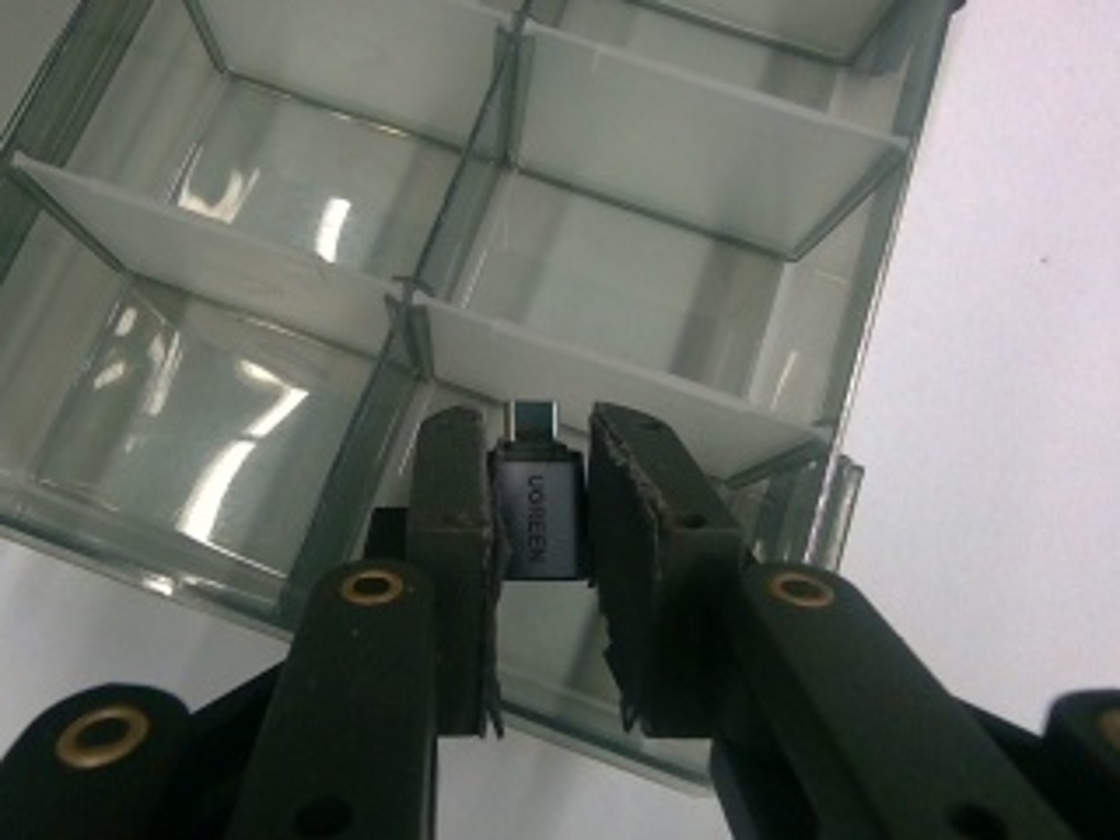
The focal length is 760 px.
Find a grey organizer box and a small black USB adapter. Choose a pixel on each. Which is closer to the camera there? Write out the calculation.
Grey organizer box: pixel (334, 218), depth ~ 15.6 cm
Small black USB adapter: pixel (537, 470), depth ~ 9.1 cm
Depths: 9.1 < 15.6
Closer to the camera: small black USB adapter
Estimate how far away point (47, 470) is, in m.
0.147
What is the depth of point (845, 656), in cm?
6.0
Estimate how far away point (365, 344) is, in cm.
14.3
